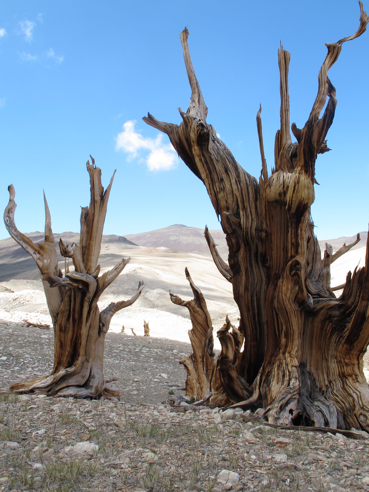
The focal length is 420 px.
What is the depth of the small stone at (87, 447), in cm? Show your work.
Endpoints: (72, 447), (98, 448)
Actual span ≈ 21.9 cm
Apparent span = √((98 − 72)² + (448 − 447)²) = 26 px
Depth = focal length × actual span ÷ apparent span = 420 × 21.9 ÷ 26 = 353.8 cm
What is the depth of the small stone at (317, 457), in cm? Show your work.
Endpoints: (307, 455), (327, 458)
Actual span ≈ 16.9 cm
Apparent span = √((327 − 307)² + (458 − 455)²) = 20 px
Depth = focal length × actual span ÷ apparent span = 420 × 16.9 ÷ 20 = 354.9 cm
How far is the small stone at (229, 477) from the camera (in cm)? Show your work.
Endpoints: (216, 477), (239, 477)
Actual span ≈ 16.3 cm
Apparent span = 239 − 216 = 23 px
Depth = focal length × actual span ÷ apparent span = 420 × 16.3 ÷ 23 = 297.7 cm
